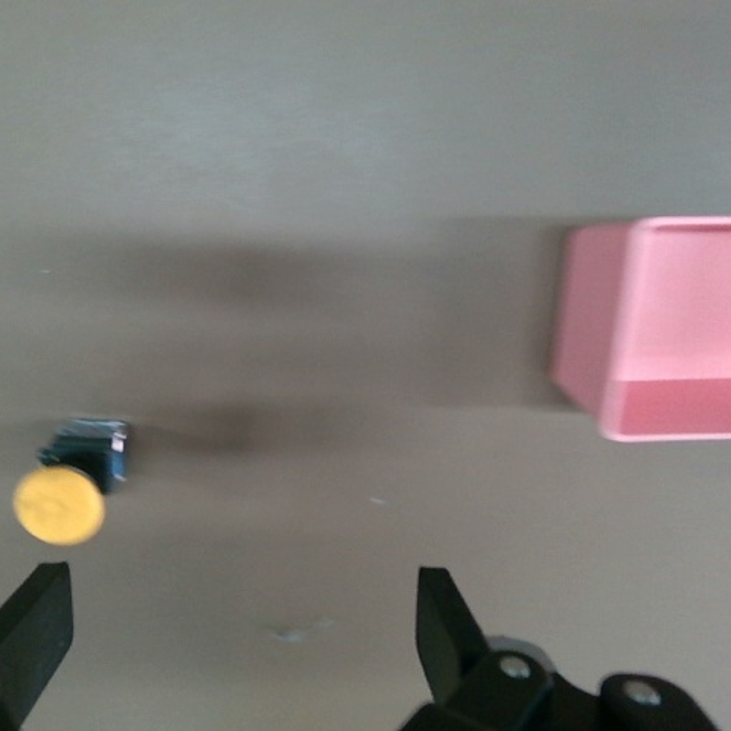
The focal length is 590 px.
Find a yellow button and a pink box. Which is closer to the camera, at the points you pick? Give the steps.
Yellow button: pixel (60, 506), depth ≈ 27.1 cm
Pink box: pixel (666, 311), depth ≈ 35.0 cm
Depths: 27.1 < 35.0
Closer: yellow button
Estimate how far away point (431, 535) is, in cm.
38.1
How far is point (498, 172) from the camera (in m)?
0.323
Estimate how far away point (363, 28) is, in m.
0.299
